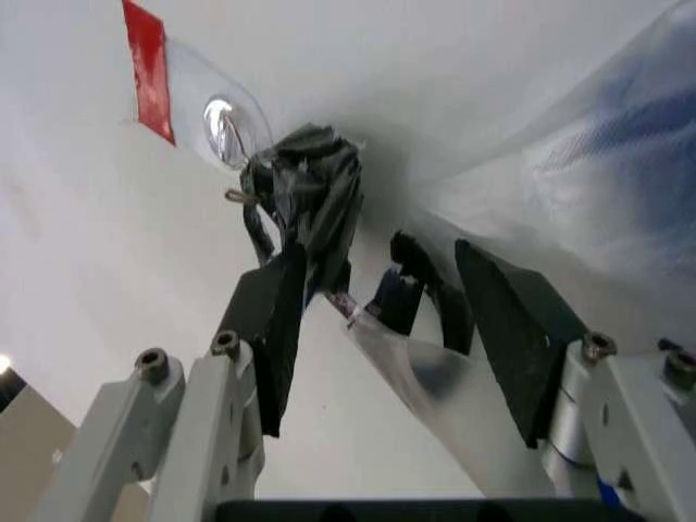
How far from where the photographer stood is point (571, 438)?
0.266ft

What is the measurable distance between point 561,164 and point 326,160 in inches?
3.03

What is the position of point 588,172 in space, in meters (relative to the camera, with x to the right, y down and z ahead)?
(0.078, -0.021, 0.110)

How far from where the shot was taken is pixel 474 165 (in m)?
0.13

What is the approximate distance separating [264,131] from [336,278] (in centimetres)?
6.0

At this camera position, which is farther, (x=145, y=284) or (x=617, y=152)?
(x=145, y=284)

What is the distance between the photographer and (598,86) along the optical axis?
0.328 ft

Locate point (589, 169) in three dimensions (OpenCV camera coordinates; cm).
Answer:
(7.8, -2.2, 11.0)

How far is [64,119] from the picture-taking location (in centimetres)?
22.9

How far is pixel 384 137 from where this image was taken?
13.7 cm

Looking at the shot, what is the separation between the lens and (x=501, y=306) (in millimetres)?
100

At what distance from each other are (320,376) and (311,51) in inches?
6.04

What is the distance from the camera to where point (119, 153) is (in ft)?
0.72

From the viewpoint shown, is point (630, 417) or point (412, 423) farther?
point (412, 423)

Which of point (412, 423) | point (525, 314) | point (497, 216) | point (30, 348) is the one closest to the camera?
point (525, 314)

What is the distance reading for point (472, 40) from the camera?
0.11m

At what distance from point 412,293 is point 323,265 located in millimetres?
43

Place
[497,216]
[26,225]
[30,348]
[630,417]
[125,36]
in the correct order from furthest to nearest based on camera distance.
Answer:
[30,348] → [26,225] → [125,36] → [497,216] → [630,417]

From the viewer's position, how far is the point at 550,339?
81mm

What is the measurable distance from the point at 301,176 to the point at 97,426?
77 mm

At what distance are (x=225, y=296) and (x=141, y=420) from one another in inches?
6.85

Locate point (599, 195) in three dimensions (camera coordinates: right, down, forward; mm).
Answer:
(83, -16, 112)

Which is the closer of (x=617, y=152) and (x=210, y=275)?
(x=617, y=152)
